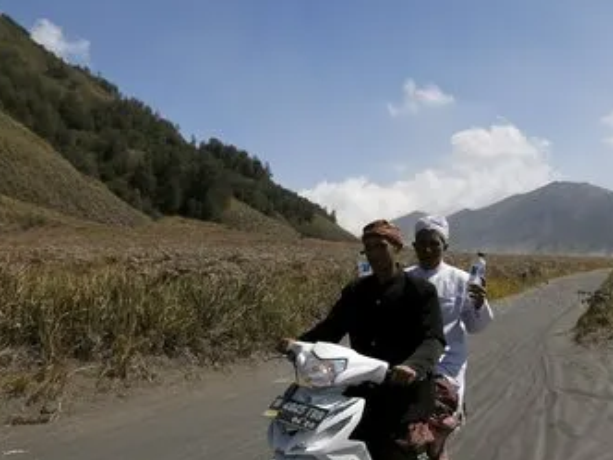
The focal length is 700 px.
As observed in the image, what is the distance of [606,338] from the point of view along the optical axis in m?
12.6

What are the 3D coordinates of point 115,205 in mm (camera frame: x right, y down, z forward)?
(-18031, -2166, 69562)

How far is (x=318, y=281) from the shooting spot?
56.2 feet

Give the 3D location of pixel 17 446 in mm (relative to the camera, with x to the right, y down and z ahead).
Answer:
(-2433, 1846, 6146)

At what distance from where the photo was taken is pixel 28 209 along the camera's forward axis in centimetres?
5387

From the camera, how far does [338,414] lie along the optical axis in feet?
11.3

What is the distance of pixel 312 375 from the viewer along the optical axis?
3.43 m

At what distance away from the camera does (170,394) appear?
8.48m

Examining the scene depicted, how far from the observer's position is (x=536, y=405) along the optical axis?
8265 mm

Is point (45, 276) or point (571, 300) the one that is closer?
point (45, 276)

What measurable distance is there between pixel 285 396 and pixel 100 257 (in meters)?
15.9

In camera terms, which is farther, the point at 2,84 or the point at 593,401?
the point at 2,84

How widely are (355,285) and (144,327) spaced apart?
6086 millimetres

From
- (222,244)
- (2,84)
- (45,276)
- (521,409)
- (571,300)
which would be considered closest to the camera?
(521,409)

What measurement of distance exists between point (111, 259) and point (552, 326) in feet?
35.7

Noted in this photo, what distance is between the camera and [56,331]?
28.1ft

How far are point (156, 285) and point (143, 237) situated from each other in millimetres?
28026

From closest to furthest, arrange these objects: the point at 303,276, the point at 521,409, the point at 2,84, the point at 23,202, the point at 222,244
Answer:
the point at 521,409, the point at 303,276, the point at 222,244, the point at 23,202, the point at 2,84

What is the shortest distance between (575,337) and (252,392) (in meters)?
7.51

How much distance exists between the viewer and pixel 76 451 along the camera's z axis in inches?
241

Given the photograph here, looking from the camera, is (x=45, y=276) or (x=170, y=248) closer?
(x=45, y=276)

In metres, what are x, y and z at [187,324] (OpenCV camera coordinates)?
(-1.67, 1.35, 10.11)

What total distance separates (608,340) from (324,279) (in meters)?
7.45
